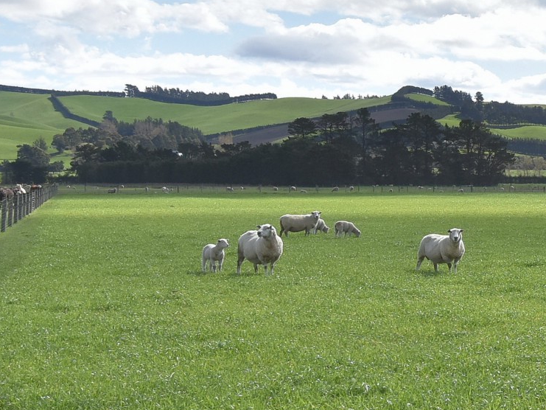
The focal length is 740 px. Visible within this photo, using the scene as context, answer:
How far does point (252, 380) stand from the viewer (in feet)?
33.8

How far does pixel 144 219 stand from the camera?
47294 mm

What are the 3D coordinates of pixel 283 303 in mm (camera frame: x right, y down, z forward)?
(228, 2170, 16290)

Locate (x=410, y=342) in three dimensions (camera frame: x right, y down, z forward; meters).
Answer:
(2.30, 2.31, 12.40)

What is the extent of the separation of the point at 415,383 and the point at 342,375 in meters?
1.05

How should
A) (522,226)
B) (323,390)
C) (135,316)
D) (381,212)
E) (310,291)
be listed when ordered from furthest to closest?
(381,212) → (522,226) → (310,291) → (135,316) → (323,390)

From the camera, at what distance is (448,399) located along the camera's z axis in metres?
9.30

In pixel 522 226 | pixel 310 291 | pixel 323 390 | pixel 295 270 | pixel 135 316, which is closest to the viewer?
pixel 323 390

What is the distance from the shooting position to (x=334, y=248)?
2922 centimetres

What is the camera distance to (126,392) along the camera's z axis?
9.87 metres

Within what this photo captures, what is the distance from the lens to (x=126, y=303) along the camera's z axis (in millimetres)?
16454

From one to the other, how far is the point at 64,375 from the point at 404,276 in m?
12.1

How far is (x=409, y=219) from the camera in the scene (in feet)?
153

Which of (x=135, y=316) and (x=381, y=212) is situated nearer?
(x=135, y=316)

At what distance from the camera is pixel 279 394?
9.71 meters

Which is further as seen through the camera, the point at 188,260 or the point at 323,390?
the point at 188,260

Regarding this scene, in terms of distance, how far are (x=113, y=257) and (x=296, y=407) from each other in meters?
17.6

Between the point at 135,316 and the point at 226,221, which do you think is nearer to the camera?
the point at 135,316

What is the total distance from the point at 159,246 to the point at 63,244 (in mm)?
4192

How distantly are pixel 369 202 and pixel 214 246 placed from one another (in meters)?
54.2

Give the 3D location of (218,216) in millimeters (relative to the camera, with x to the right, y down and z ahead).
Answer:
(-3642, 764, 49292)

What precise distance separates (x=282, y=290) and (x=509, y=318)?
578 cm

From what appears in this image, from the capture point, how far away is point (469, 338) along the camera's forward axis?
12.7 m
